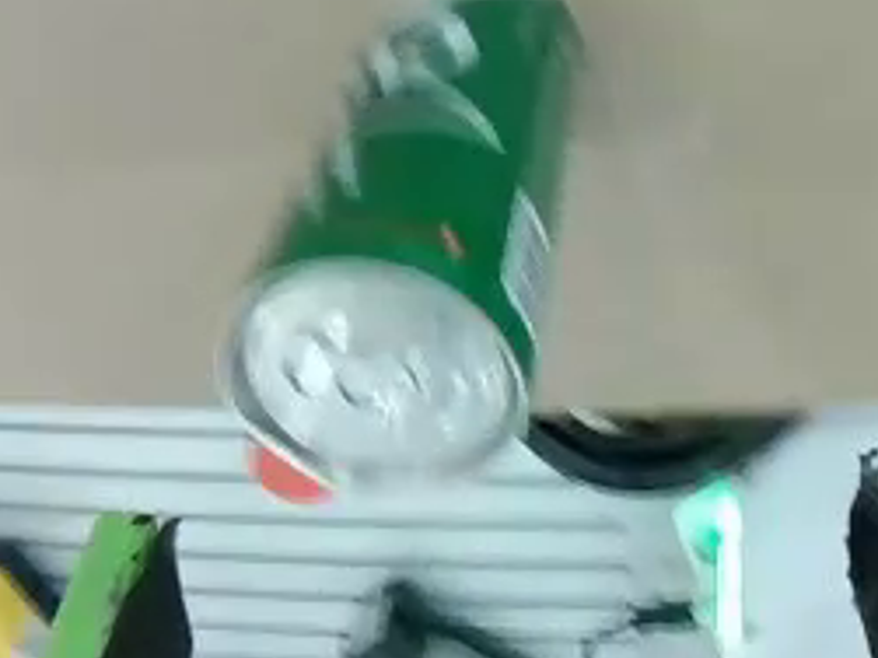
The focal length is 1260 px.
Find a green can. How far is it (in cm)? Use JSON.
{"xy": [390, 313], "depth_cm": 19.9}
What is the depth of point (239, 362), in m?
0.206
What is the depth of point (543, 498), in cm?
58.6
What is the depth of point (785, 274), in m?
0.346
